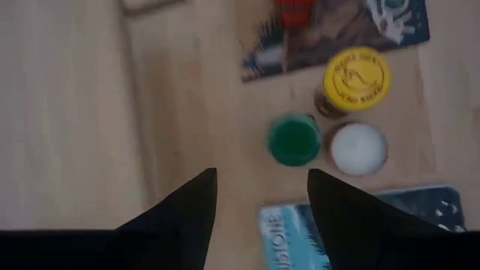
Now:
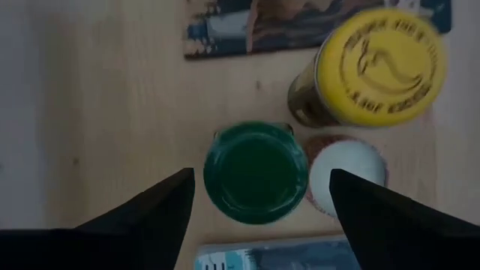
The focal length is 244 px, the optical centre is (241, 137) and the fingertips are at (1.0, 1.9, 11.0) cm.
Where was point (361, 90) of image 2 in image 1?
[346, 92]
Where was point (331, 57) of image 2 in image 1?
[328, 77]
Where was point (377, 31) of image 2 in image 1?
[351, 61]
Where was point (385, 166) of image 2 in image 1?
[384, 139]
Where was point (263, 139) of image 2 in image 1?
[295, 124]
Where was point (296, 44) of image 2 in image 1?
[317, 63]
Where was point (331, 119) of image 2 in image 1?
[337, 110]
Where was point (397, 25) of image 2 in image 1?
[360, 57]
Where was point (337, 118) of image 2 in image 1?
[338, 109]
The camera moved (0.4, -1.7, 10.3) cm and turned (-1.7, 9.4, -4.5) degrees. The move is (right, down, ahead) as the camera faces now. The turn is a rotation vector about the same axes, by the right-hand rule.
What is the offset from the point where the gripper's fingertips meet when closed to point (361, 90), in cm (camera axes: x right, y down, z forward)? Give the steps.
Match in image 1: (346, 92)
Lens distortion: small
Corrected for the turn = (346, 92) rotated by (1.7, -9.4, 4.5) degrees = (305, 94)
Shift in x = 305 - 361 = -56 px
Pixels from centre = 305 - 241 = 64 px
Depth = (focal length * move right - pixels from centre * move ahead) / shift = (244 * 0.4 - 64 * 10.3) / (-56) = (97.6 - 659.2) / (-56) = -561.6 / (-56) = 10.0 cm
Right of the camera = (x - centre x) * depth / focal length = (361 - 241) * 10.0 / 244 = 4.9 cm
Down from the camera = (y - centre y) * depth / focal length = (90 - 137) * 10.0 / 244 = -1.9 cm
From the fingertips = (right, down, depth) - fingertips = (4.9, -1.9, 10.0) - (1.0, 1.9, 11.0) = (3.9, -3.8, -1.0) cm
Would closing now pinch that exact spot? no
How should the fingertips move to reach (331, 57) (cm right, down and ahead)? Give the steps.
Match in image 1: (328, 77)
Lens distortion: small
Corrected for the turn = (328, 77) rotated by (1.7, -9.4, 4.5) degrees = (290, 77)
Shift in x = 290 - 331 = -41 px
Pixels from centre = 290 - 241 = 49 px
Depth = (focal length * move right - pixels from centre * move ahead) / shift = (244 * 0.4 - 49 * 10.3) / (-41) = (97.6 - 504.7) / (-41) = -407.1 / (-41) = 9.9 cm
Right of the camera = (x - centre x) * depth / focal length = (331 - 241) * 9.9 / 244 = 3.7 cm
Down from the camera = (y - centre y) * depth / focal length = (57 - 137) * 9.9 / 244 = -3.2 cm
From the fingertips = (right, down, depth) - fingertips = (3.7, -3.2, 9.9) - (1.0, 1.9, 11.0) = (2.7, -5.1, -1.1) cm
Would closing now pinch that exact spot? no
